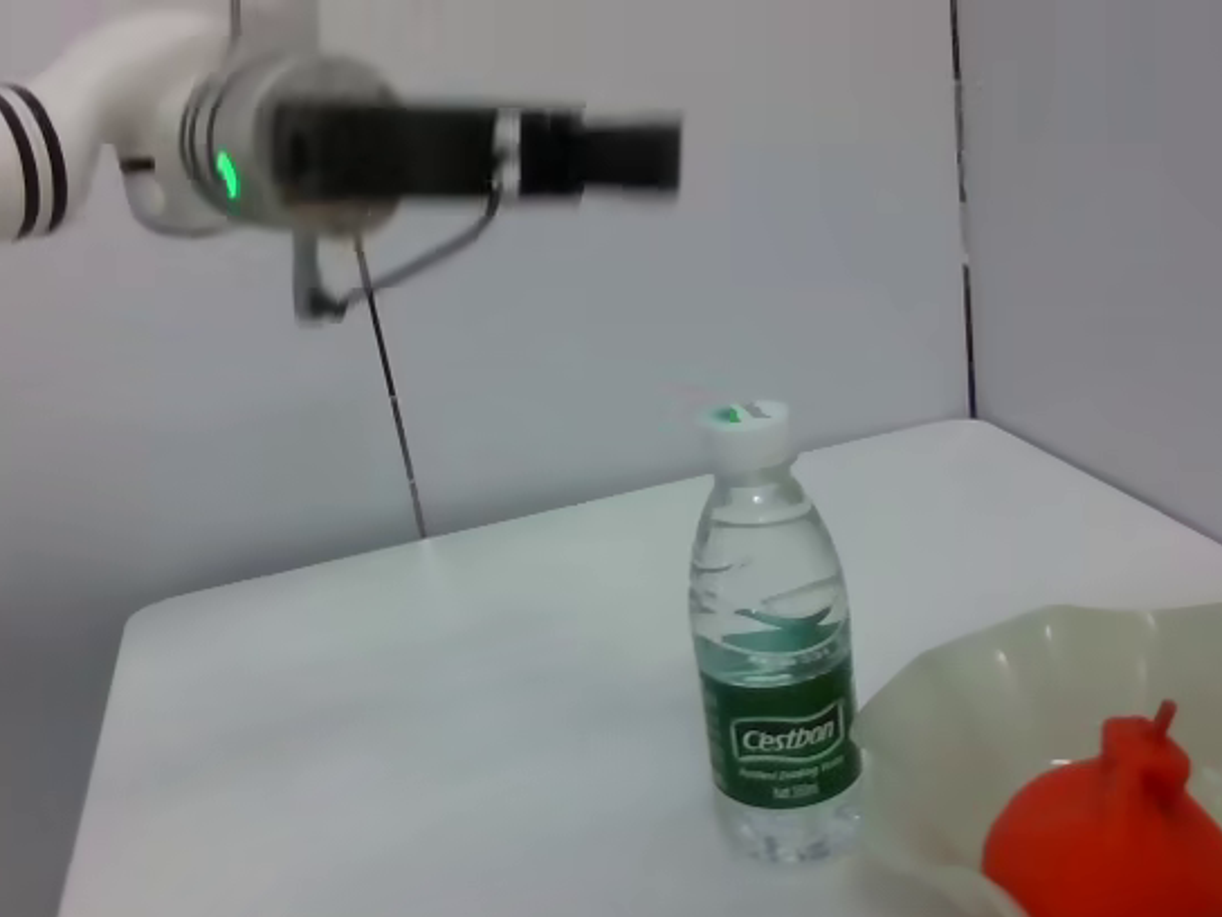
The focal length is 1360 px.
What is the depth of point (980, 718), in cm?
55.1
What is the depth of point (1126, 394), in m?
0.795
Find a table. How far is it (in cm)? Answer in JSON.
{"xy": [475, 765], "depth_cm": 64.4}
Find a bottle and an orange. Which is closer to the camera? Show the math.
Bottle: pixel (773, 675), depth ~ 50.0 cm
Orange: pixel (1113, 846), depth ~ 43.2 cm
Depths: 43.2 < 50.0
Closer: orange
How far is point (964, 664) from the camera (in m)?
0.557
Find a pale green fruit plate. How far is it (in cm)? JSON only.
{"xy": [942, 727], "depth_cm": 54.0}
